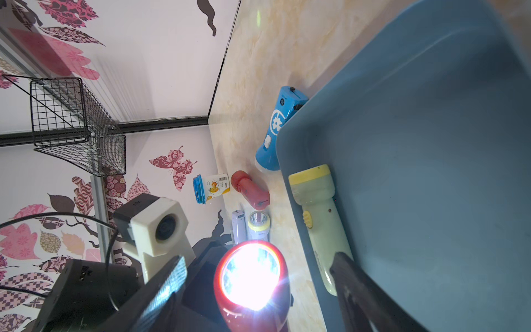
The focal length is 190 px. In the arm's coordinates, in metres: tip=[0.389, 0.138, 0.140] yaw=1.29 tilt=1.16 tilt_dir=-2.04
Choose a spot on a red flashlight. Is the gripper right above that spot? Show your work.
Red flashlight: at (251, 281)
Going straight down, the gripper lands at: (411, 210)
Offset right in the image ~ -0.010 m
Offset up in the image ~ -0.020 m
Image right, in the arm's axes = (cos(yaw), sin(yaw)) = (cos(1.29), sin(1.29)) = (0.277, 0.961)
Image up, in the arm's axes = (-sin(yaw), cos(yaw)) = (-0.961, 0.277)
Move = offset right * image right + offset up * image up = -0.010 * (0.277, 0.961) + (-0.020) * (-0.961, 0.277) = (0.016, -0.015) m
Goal = tip + move = (0.389, 0.138) + (0.016, -0.015) = (0.405, 0.123) m
Length of the move = sqrt(0.016**2 + (-0.015)**2) = 0.022 m
Lined up (within 0.02 m)? 0.022 >= 0.02, so no
